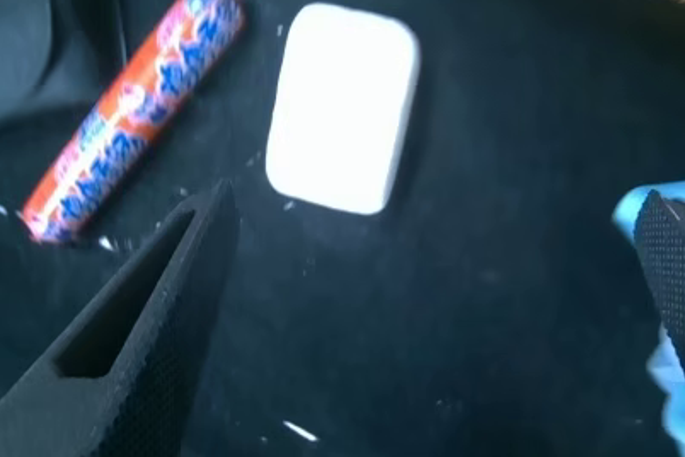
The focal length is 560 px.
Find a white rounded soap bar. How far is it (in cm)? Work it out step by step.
Location: (348, 77)
Endpoints: (322, 204), (361, 12)
Size in pixels = √((361 - 322)² + (204 - 12)²) = 196 px
Real size ≈ 8.6 cm
Depth = focal length · real size / size in pixels = 560 · 8.6 / 196 = 24.6 cm
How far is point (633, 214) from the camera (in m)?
0.242
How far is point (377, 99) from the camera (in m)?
0.242
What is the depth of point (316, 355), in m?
0.293
